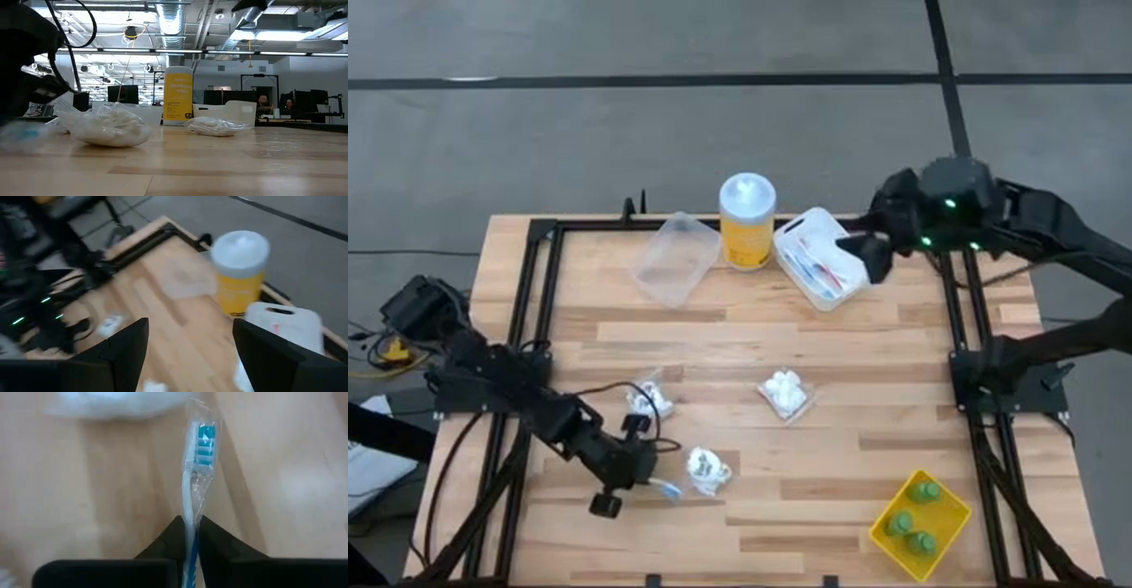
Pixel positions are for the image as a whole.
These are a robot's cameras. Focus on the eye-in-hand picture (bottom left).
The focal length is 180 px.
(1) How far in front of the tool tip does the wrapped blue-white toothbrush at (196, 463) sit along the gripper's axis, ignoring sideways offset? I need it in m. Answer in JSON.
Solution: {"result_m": 0.018}
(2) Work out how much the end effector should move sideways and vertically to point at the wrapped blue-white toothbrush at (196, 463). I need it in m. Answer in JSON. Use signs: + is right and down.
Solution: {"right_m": 0.004, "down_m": -0.034}
